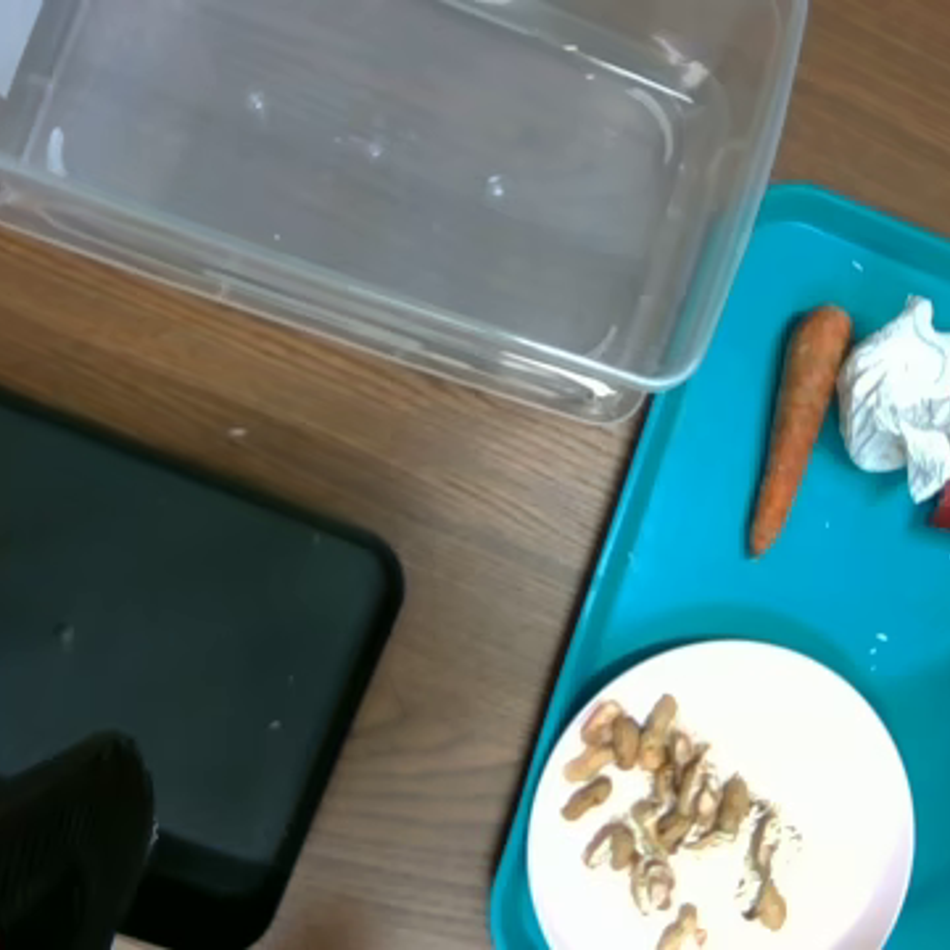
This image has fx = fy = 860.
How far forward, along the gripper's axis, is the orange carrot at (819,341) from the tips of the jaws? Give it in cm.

32.6 cm

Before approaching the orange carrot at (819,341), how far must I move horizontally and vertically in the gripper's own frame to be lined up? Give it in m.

right 0.123 m and down 0.050 m

